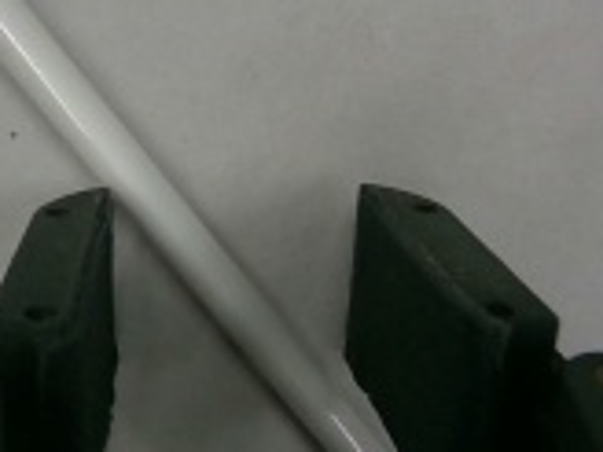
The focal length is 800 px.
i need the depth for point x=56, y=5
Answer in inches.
It's about 4.1 in away.

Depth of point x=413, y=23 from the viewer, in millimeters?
Roughly 113 mm from the viewpoint.

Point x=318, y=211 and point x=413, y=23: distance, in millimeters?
Roughly 29 mm in a straight line.

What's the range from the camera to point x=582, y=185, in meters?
Approximately 0.118 m.

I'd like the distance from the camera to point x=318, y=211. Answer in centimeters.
Maybe 11.1 cm.

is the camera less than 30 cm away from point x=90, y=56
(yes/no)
yes

